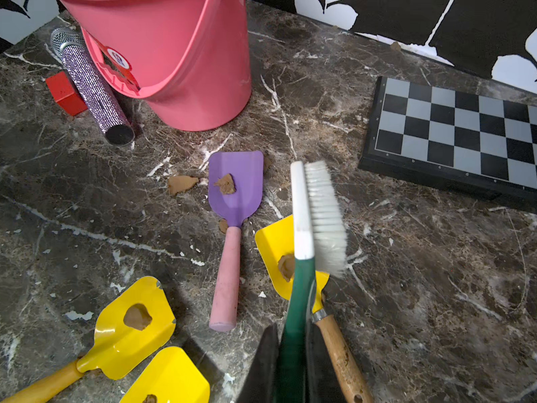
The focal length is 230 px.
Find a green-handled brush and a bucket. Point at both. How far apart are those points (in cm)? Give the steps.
Green-handled brush: pixel (320, 230), depth: about 12.1 cm
Bucket: pixel (176, 46), depth: about 22.1 cm
Offset in the image plane: about 20.3 cm
Depth offset = 22.1 - 12.1 = 10.0 cm
Total distance = sqrt(offset in the image plane^2 + depth offset^2) = sqrt(20.3^2 + 10.0^2) = 22.6 cm
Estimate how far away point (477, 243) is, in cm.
27.3
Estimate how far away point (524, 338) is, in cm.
23.5
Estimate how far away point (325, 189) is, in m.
0.145
